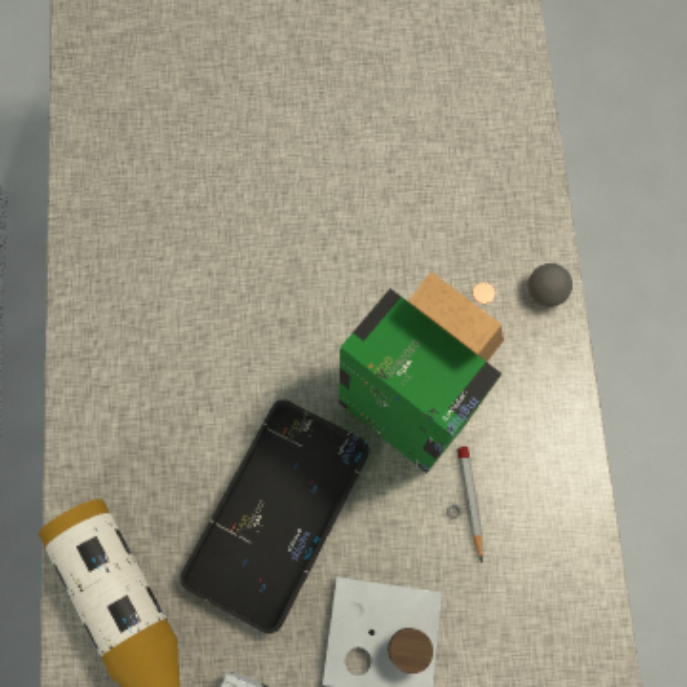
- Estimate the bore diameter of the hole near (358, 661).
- roughly 24 mm
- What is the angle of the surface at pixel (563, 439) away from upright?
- roughly 90 deg
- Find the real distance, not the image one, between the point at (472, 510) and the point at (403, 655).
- roughly 149 mm
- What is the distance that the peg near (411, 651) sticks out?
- roughly 33 mm
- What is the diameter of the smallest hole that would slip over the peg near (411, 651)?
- roughly 37 mm
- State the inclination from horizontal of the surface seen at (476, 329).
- roughly 17 deg
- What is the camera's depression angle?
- roughly 74 deg
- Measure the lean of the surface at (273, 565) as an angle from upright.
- roughly 90 deg
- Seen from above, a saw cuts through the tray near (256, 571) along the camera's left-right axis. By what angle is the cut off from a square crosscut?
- roughly 25 deg
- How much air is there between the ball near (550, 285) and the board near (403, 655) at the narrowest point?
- roughly 291 mm
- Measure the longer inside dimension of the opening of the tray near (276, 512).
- roughly 188 mm
